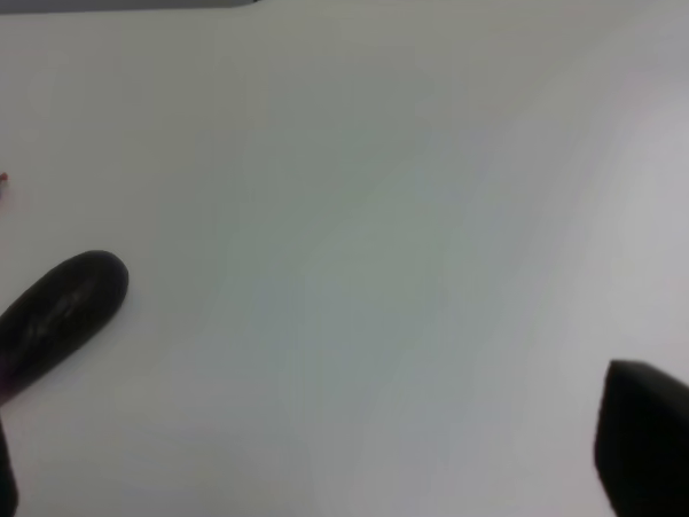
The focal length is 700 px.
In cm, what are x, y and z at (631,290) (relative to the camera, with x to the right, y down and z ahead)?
(17.5, 2.0, 43.1)

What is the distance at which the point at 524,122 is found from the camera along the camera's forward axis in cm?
51.8

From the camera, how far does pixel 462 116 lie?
525mm

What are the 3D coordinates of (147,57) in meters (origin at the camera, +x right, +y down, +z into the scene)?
(-0.159, -0.162, 0.577)

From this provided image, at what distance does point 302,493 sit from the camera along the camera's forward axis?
368 mm

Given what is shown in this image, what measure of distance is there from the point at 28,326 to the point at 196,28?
309 mm

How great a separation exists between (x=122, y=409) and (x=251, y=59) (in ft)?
1.00

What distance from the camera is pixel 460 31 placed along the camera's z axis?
0.58 m

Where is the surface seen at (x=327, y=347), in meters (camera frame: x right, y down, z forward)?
(-0.010, 0.053, 0.418)

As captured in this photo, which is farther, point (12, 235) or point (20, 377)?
point (12, 235)

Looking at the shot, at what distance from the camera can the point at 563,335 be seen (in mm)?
416

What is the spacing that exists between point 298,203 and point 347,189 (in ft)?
0.12

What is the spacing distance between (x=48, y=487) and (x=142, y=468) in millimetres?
50

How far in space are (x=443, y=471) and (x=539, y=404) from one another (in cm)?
6.8

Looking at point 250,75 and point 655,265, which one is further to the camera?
point 250,75

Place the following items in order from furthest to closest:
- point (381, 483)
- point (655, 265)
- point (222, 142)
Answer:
point (222, 142)
point (655, 265)
point (381, 483)

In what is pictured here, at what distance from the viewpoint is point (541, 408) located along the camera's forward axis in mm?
390

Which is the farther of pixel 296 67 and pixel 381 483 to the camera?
pixel 296 67

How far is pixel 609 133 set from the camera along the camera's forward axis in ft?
1.67

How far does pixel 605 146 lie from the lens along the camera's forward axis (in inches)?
19.72

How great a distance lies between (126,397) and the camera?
0.41 meters

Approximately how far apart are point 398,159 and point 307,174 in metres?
0.07

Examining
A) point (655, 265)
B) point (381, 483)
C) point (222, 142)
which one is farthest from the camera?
point (222, 142)
